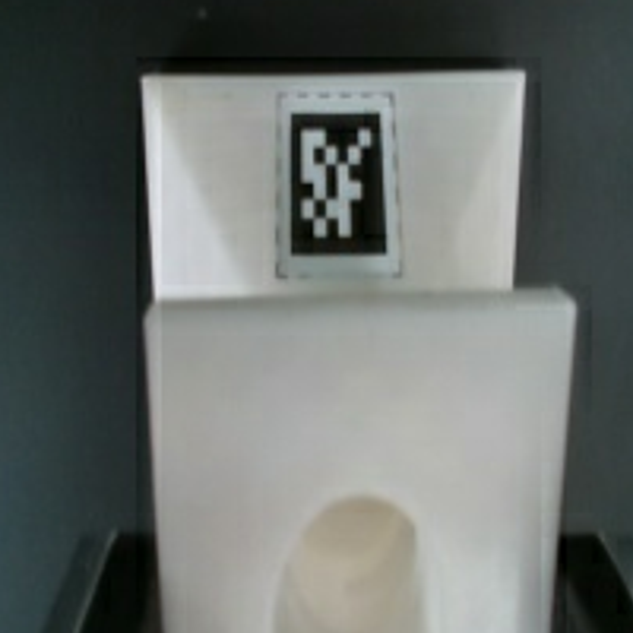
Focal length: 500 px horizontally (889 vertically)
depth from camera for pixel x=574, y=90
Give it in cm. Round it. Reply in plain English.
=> The depth is 12 cm.
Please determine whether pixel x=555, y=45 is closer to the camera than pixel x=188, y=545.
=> No.
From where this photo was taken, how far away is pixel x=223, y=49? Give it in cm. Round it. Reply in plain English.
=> That's 12 cm.
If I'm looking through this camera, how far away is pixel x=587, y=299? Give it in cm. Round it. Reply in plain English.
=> Maybe 13 cm.
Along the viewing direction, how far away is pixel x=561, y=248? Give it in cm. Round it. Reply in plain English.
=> It's roughly 13 cm from the lens.
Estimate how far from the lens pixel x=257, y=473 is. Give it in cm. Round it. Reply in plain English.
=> Its depth is about 8 cm.
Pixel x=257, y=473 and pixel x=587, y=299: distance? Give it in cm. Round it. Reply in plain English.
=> 10 cm
